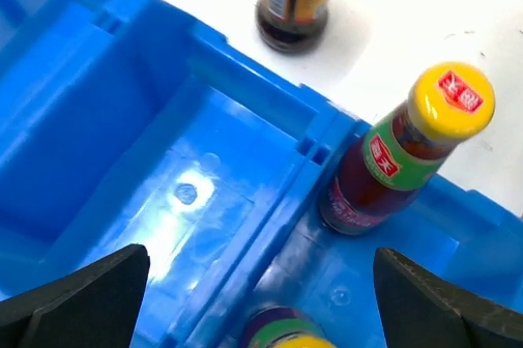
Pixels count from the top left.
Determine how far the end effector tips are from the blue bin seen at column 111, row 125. 20.6 cm
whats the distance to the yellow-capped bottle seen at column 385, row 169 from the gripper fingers 9.2 cm
